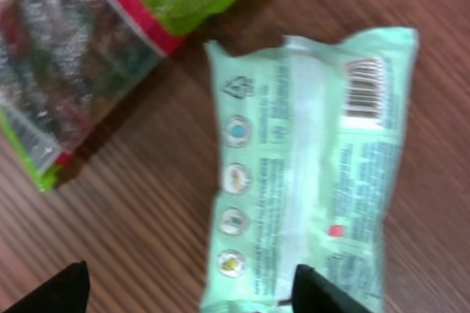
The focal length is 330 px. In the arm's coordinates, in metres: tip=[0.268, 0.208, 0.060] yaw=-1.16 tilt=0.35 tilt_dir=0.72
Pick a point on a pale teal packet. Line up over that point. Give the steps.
Pale teal packet: at (313, 95)
Where the gripper would land: (205, 215)
Gap right in the picture ≈ 0.042 m
Gap up in the picture ≈ 0.056 m
Picture right, in the arm's axes = (cos(yaw), sin(yaw)) = (cos(-1.16), sin(-1.16)) = (0.399, -0.917)
Picture up, in the arm's axes = (-sin(yaw), cos(yaw)) = (0.917, 0.399)
Move = gap right * picture right + gap up * picture up = 0.042 * (0.399, -0.917) + 0.056 * (0.917, 0.399) = (0.068, -0.016) m
Goal = tip + move = (0.268, 0.208) + (0.068, -0.016) = (0.336, 0.192) m
Length of the move = sqrt(0.068^2 + (-0.016)^2) = 0.070 m
Already lined up (within 0.02 m)? 0.070 >= 0.02, so no
